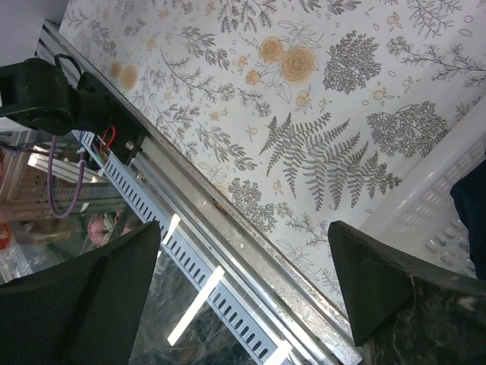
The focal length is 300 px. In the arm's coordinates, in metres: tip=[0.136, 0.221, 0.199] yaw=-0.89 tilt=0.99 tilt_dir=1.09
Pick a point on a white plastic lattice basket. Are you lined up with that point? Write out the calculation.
White plastic lattice basket: at (415, 220)
Going straight down, the gripper lands at: (341, 203)
Gap right in the image ≈ 0.071 m
Gap up in the image ≈ -0.008 m
Image right, in the arm's axes = (cos(yaw), sin(yaw)) = (cos(-0.89), sin(-0.89)) = (0.629, -0.777)
Image up, in the arm's axes = (-sin(yaw), cos(yaw)) = (0.777, 0.629)
Move = gap right * image right + gap up * image up = 0.071 * (0.629, -0.777) + (-0.008) * (0.777, 0.629) = (0.038, -0.060) m
Goal = tip + move = (0.136, 0.221) + (0.038, -0.060) = (0.174, 0.161) m
Length of the move = sqrt(0.038^2 + (-0.060)^2) = 0.071 m
Lined up (within 0.02 m)? 0.071 >= 0.02, so no
